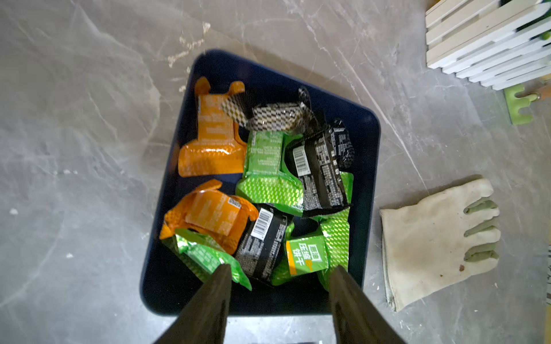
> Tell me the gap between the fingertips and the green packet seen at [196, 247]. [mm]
84 millimetres
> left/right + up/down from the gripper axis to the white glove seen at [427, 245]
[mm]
220 millimetres right, 135 millimetres down
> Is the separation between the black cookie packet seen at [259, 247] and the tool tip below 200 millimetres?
yep
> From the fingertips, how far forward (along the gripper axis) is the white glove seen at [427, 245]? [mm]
139 millimetres
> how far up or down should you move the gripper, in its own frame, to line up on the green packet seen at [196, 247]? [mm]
32 millimetres down
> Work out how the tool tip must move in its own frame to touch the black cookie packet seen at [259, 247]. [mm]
17 millimetres left, 65 millimetres down, 74 millimetres forward
